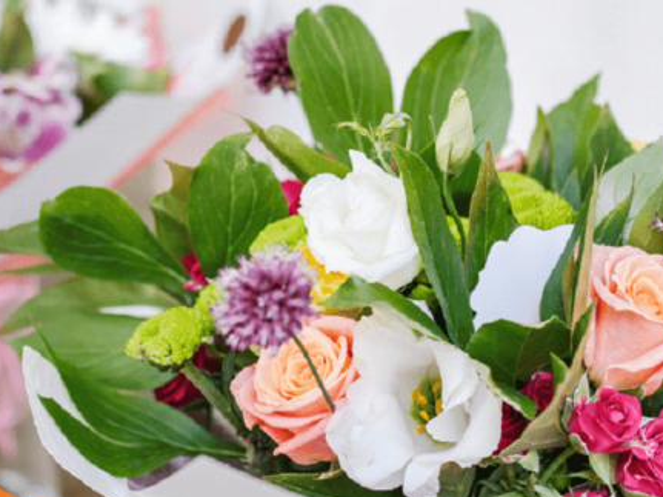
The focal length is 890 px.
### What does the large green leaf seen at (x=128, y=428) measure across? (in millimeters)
Around 33 mm.

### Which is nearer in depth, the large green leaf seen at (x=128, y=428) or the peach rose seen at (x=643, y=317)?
The peach rose.

